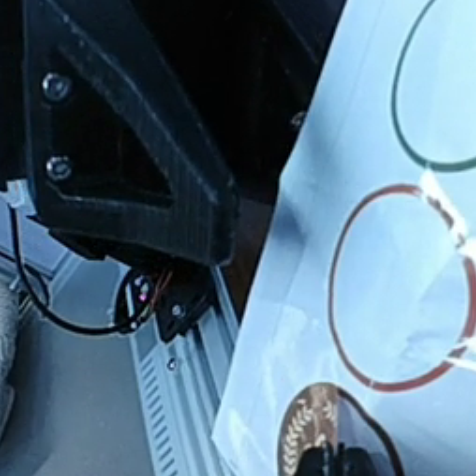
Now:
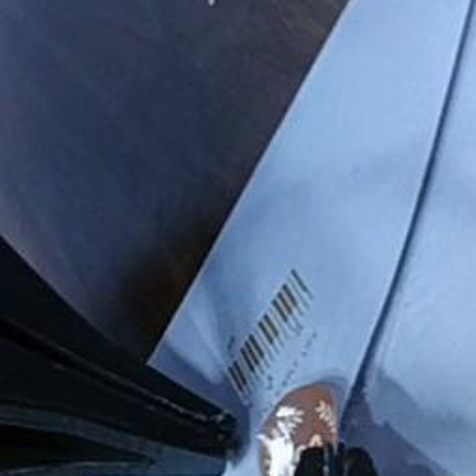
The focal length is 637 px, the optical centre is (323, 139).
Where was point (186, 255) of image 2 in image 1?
out of view
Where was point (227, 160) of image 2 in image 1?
out of view
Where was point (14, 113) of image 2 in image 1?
hidden
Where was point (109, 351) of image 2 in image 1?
moved
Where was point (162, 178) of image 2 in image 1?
out of view
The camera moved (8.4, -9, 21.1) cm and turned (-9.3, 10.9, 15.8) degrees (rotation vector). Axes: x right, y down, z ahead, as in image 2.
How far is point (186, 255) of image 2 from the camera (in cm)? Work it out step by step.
Match in image 1: out of view, so can't triangulate
Estimated depth ≈ 15.2 cm
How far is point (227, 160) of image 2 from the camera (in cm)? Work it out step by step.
Match in image 1: out of view, so can't triangulate
Estimated depth ≈ 14.8 cm
